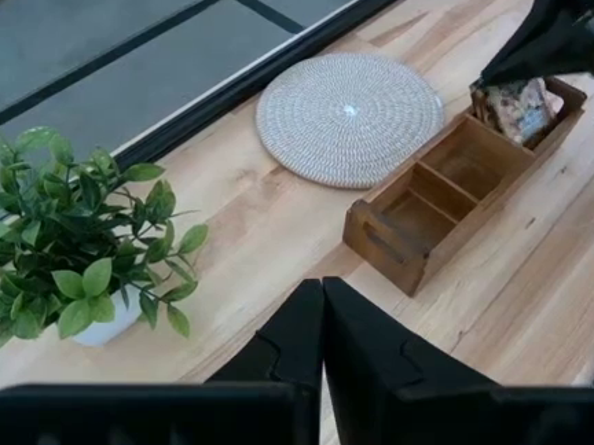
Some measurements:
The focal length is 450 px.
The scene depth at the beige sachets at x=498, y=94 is 403 mm.
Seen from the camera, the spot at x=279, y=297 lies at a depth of 374 mm.
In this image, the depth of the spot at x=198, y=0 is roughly 2109 mm.
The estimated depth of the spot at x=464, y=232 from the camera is 356 mm.
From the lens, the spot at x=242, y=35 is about 1945 mm away.
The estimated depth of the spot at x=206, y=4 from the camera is 2093 mm.
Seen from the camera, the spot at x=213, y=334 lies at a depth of 357 mm.
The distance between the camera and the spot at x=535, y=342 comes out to 352 mm.
